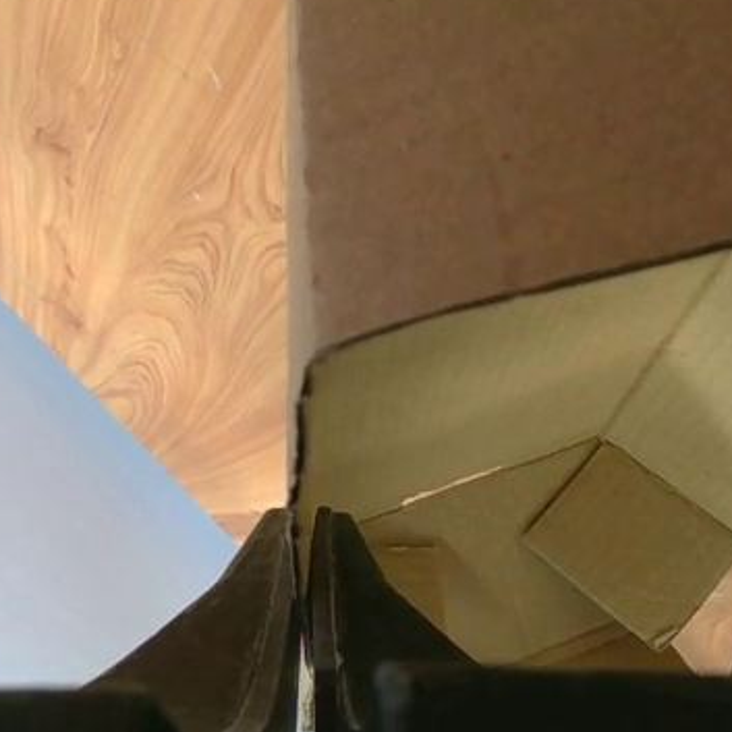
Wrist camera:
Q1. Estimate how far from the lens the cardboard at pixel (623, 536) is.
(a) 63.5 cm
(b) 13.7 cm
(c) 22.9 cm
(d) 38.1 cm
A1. (c) 22.9 cm

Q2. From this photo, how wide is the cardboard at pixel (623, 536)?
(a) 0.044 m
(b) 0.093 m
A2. (a) 0.044 m

